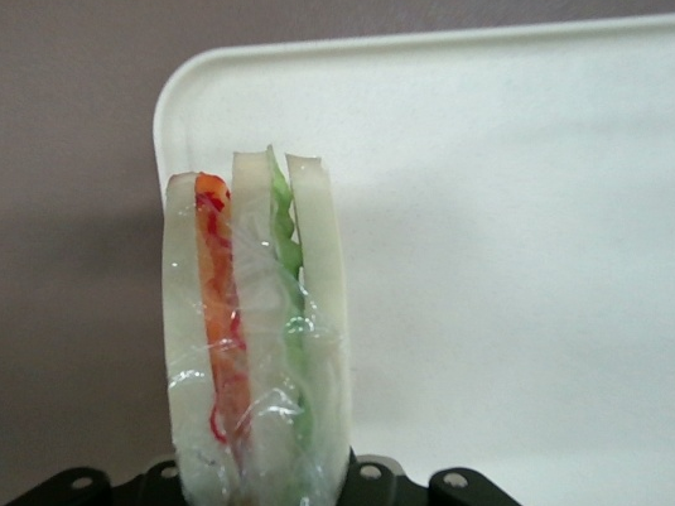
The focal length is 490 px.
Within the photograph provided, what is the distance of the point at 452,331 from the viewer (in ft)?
0.767

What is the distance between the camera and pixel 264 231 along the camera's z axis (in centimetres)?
12.0

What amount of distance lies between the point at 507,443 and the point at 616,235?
114mm

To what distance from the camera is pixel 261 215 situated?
12.3 centimetres

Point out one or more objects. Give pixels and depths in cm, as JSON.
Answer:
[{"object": "sandwich", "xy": [255, 358], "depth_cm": 10.7}]

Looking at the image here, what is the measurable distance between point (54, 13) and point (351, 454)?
0.216m

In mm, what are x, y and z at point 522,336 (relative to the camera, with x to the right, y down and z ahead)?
(88, 40, 234)

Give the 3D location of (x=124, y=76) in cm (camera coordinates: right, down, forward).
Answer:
(-9.3, -7.7, 21.3)

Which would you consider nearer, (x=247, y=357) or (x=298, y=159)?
(x=247, y=357)

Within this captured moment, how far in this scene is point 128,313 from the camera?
23.8 cm

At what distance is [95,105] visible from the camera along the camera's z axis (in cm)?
21.6

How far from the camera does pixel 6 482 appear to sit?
0.861ft

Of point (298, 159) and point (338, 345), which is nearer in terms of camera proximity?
point (338, 345)

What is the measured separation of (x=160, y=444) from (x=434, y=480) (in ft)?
0.659

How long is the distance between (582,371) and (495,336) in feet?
0.153

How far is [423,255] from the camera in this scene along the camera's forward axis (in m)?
0.226

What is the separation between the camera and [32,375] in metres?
0.247

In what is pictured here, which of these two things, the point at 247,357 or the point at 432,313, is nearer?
the point at 247,357
